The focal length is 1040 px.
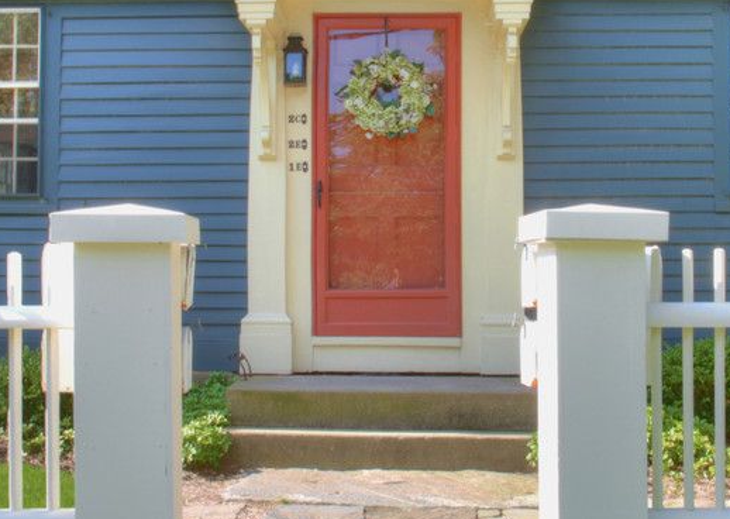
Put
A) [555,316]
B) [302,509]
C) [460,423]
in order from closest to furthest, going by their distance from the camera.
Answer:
[555,316] < [302,509] < [460,423]

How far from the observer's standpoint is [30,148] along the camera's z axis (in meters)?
7.06

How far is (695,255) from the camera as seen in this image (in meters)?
6.87

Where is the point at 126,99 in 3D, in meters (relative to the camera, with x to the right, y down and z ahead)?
(-1.62, -1.08, 6.98)

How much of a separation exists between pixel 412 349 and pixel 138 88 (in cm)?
253

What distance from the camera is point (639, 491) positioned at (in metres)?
3.26

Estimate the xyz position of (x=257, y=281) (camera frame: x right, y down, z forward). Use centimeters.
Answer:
(-71, 14, 684)

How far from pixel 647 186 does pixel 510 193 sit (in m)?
0.94

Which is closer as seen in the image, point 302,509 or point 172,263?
point 172,263

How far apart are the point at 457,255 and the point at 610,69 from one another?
1.62 m

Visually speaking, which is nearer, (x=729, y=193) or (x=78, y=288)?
(x=78, y=288)

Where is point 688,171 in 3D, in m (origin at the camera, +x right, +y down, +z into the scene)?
(2.16, -0.59, 6.85)

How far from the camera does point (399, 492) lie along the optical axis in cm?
512

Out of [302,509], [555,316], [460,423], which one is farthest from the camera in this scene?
[460,423]

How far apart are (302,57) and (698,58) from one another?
8.71 ft

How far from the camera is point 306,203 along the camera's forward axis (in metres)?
6.85

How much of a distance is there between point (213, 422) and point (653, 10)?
3.92m

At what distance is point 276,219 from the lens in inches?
268

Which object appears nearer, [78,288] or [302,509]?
[78,288]

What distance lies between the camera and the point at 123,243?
3197 millimetres

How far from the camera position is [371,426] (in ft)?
19.5

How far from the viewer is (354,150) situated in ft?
22.4

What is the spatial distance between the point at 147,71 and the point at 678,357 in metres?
3.88
